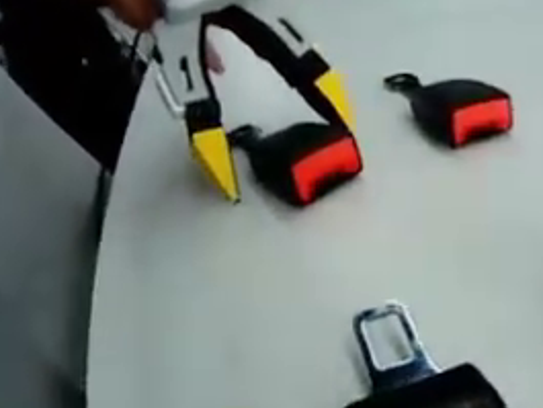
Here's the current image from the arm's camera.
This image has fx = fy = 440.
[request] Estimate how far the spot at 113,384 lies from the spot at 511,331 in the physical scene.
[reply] 18.2 centimeters.
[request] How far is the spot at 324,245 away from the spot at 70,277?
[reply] 19.9 centimeters.
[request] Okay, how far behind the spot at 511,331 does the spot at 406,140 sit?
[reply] 14.4 centimeters.
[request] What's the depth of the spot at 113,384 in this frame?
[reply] 19.0 centimeters.
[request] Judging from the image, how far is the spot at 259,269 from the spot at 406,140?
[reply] 14.0 centimeters.
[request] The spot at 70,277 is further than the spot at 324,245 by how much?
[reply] 7.7 centimeters.
